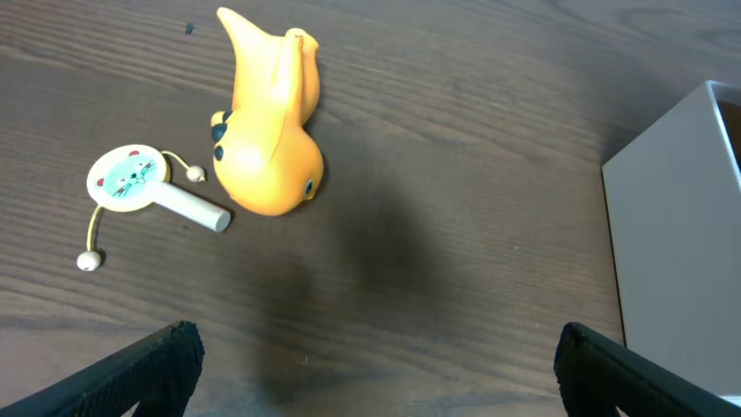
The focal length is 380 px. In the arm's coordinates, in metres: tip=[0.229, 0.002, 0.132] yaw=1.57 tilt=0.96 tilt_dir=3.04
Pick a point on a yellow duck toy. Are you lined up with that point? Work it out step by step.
Yellow duck toy: at (269, 166)
Where the gripper would land if lowered vertically: (334, 382)
Error right in the picture ≈ -0.046 m
Error up in the picture ≈ 0.108 m
Picture right, in the arm's axes = (cos(yaw), sin(yaw)) = (cos(1.57), sin(1.57)) = (0.001, 1.000)
Picture up, in the arm's axes = (-sin(yaw), cos(yaw)) = (-1.000, 0.001)
Move = error right × picture right + error up × picture up = -0.046 × (0.001, 1.000) + 0.108 × (-1.000, 0.001) = (-0.108, -0.046) m
Goal = tip + move = (0.229, 0.002) + (-0.108, -0.046) = (0.121, -0.044) m
Length of the move = √((-0.108)² + (-0.046)²) = 0.117 m
Lined up (within 0.02 m)? 0.117 ≥ 0.02, so no
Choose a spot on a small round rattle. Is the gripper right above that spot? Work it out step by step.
Small round rattle: at (130, 184)
Where the gripper would land if lowered vertically: (334, 382)
Error right in the picture ≈ -0.144 m
Error up in the picture ≈ 0.118 m
Picture right, in the arm's axes = (cos(yaw), sin(yaw)) = (cos(1.57), sin(1.57)) = (0.001, 1.000)
Picture up, in the arm's axes = (-sin(yaw), cos(yaw)) = (-1.000, 0.001)
Move = error right × picture right + error up × picture up = -0.144 × (0.001, 1.000) + 0.118 × (-1.000, 0.001) = (-0.118, -0.144) m
Goal = tip + move = (0.229, 0.002) + (-0.118, -0.144) = (0.111, -0.142) m
Length of the move = √((-0.118)² + (-0.144)²) = 0.186 m
Lined up (within 0.02 m)? 0.186 ≥ 0.02, so no
